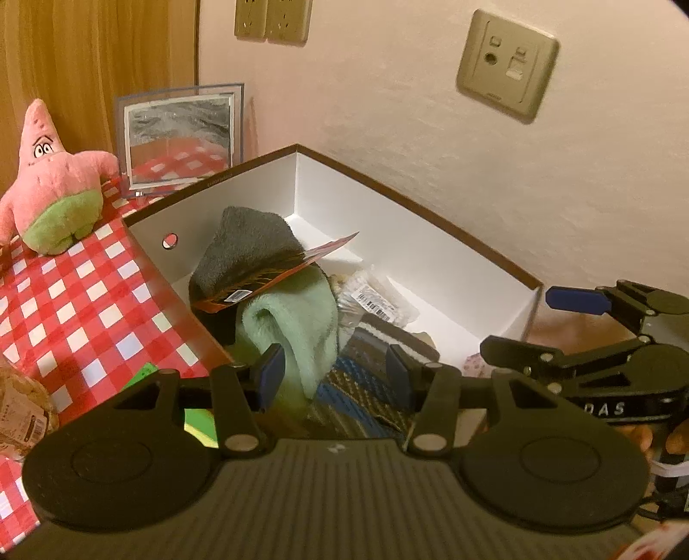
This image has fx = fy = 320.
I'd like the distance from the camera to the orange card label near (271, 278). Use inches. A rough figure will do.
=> Around 11 inches
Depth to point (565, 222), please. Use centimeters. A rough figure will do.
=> Around 25 centimeters
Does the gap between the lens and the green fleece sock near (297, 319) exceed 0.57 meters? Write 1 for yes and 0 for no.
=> 0
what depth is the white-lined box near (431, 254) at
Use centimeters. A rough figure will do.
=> Around 34 centimeters
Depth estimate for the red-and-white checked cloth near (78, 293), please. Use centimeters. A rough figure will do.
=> Around 32 centimeters
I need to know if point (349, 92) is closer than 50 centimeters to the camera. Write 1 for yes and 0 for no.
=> 1
